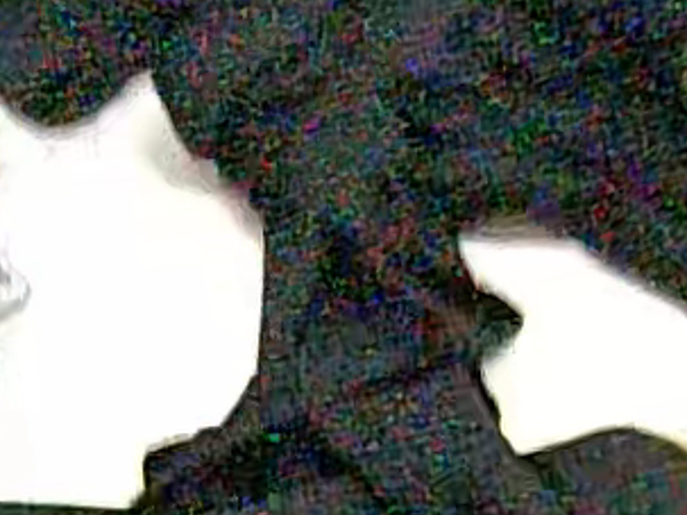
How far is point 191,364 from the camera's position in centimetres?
52.5

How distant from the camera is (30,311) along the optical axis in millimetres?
559

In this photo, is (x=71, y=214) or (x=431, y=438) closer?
(x=431, y=438)

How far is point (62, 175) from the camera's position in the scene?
659 mm

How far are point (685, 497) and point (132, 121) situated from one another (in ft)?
1.262

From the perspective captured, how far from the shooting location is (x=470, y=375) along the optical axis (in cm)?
48.3

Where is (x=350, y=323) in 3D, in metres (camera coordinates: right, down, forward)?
(0.002, 0.026, 0.515)

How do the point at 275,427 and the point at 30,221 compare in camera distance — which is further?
the point at 30,221

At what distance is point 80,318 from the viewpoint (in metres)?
0.556

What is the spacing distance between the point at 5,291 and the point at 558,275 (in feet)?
0.805

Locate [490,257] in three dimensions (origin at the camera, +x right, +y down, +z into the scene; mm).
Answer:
(64, 0, 573)

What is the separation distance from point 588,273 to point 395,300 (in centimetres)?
9.4

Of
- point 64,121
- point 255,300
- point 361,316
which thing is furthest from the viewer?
point 64,121

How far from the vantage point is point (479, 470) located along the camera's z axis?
44.8cm

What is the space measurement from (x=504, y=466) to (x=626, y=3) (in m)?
0.341

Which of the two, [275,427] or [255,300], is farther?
[255,300]

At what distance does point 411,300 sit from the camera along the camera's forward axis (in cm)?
52.9

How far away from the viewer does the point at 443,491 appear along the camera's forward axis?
0.442 metres

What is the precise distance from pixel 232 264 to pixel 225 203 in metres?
0.051

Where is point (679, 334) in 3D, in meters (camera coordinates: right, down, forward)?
(0.137, 0.032, 0.542)

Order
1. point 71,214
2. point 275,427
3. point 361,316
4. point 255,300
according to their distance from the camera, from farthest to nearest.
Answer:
point 71,214 > point 255,300 > point 361,316 > point 275,427

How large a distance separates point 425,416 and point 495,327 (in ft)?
0.281

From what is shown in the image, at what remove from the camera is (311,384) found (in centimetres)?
47.9
